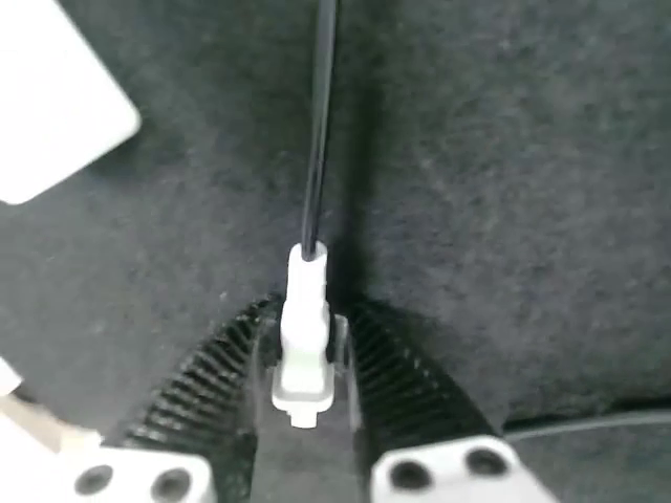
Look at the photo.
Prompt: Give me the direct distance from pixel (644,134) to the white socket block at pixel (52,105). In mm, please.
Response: 110mm

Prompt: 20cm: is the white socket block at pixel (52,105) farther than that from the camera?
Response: No

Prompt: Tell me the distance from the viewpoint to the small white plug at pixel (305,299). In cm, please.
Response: 10.9cm

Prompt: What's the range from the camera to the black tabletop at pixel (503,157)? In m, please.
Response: 0.086m

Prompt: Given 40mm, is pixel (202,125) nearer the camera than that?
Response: No

